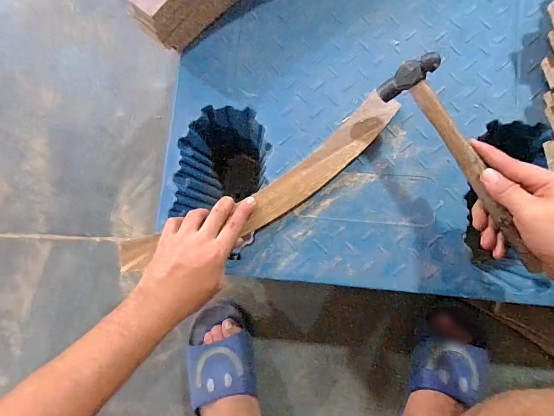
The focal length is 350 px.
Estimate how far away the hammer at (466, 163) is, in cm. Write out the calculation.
Edges: (429, 53), (535, 272)
Physical size parallel to the image plane ≈ 28.6 cm
Apparent size = √((535 - 429)² + (272 - 53)²) = 243 px
Depth = focal length · physical size / apparent size = 350 · 28.6 / 243 = 41.2 cm
